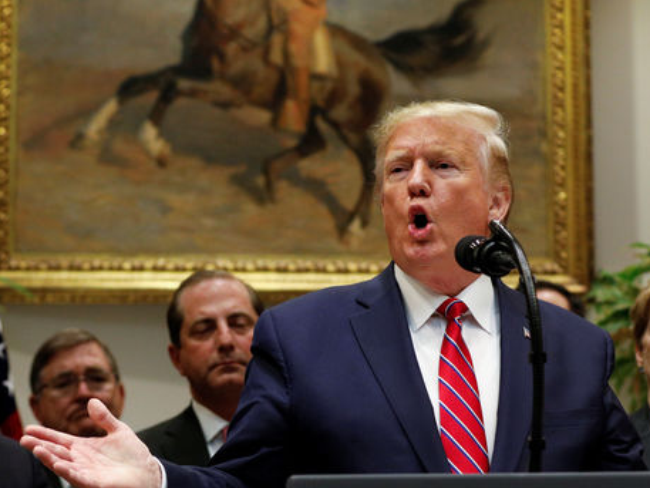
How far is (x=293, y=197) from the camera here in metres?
6.85

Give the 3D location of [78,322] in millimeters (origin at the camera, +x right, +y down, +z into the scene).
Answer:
(-1136, 362, 6603)

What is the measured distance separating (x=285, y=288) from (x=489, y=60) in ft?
5.09

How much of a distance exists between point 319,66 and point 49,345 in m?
2.38

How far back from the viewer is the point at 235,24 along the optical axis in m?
6.86

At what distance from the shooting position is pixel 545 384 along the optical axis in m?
2.46

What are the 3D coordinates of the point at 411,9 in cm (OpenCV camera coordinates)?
(43, -116, 702)

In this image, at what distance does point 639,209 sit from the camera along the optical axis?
22.7 feet

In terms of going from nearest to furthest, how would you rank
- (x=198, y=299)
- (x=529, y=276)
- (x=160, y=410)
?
1. (x=529, y=276)
2. (x=198, y=299)
3. (x=160, y=410)

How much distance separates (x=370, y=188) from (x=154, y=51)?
1.23 metres

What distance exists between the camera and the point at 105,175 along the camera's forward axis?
22.1 feet

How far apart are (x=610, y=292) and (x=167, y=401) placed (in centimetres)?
210

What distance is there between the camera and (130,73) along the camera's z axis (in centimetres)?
679

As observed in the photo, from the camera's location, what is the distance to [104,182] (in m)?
6.73

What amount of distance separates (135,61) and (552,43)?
204cm

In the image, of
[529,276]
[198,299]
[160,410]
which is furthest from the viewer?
[160,410]

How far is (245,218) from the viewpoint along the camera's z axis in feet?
22.3

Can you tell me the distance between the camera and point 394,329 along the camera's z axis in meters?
2.51

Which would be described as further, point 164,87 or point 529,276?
point 164,87

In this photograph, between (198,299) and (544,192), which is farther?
(544,192)

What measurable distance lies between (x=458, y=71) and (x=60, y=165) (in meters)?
1.98

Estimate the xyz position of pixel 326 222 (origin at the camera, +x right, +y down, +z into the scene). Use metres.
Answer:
(0.01, -0.10, 6.85)

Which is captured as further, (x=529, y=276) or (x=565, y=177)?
(x=565, y=177)
